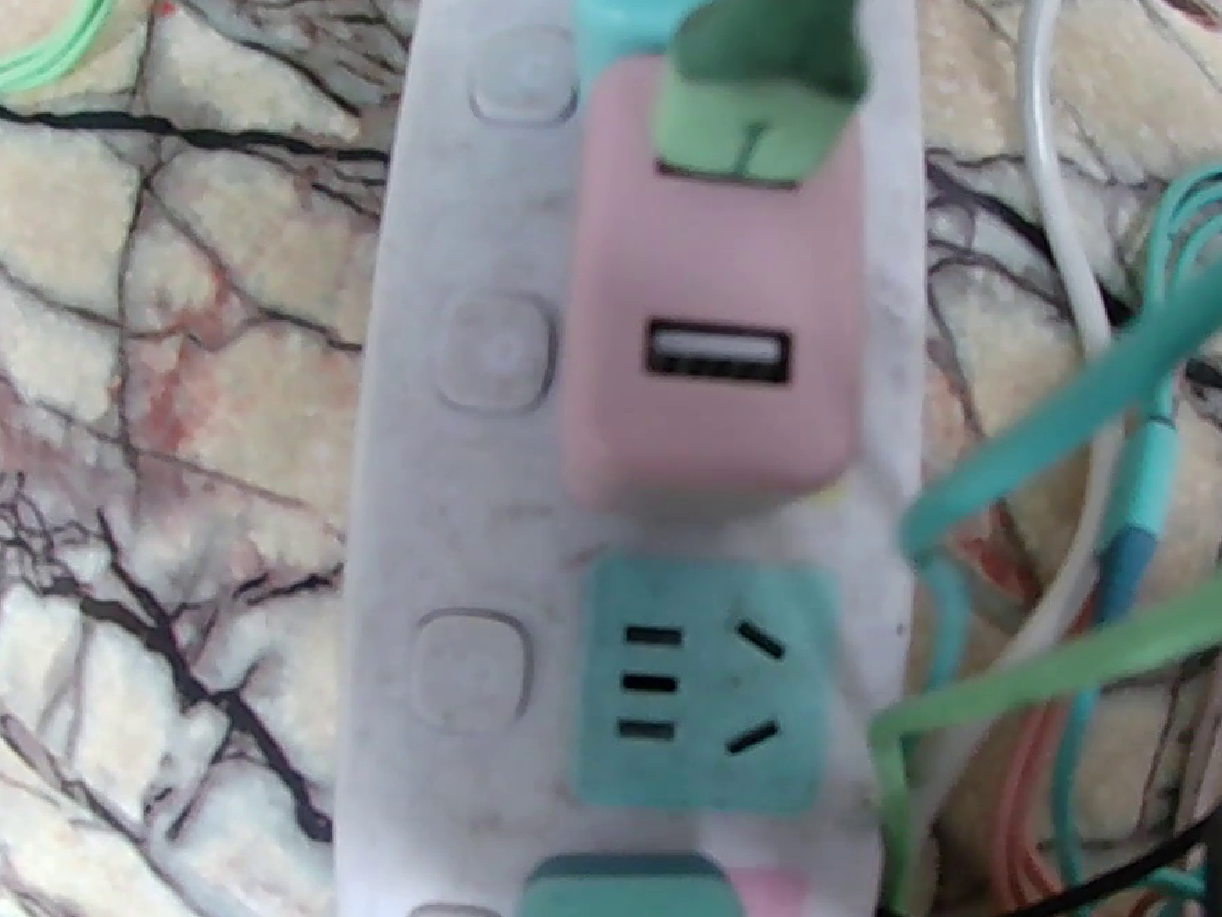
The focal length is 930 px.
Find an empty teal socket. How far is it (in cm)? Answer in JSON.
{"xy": [701, 687], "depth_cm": 12.0}
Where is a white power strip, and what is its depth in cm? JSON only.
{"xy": [420, 394], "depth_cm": 11.9}
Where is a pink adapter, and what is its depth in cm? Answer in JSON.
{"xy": [713, 394], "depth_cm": 7.5}
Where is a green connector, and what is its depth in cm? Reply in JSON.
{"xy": [767, 101], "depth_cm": 6.2}
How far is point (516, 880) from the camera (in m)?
0.12
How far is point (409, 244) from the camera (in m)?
0.12
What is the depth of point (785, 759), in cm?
12.0
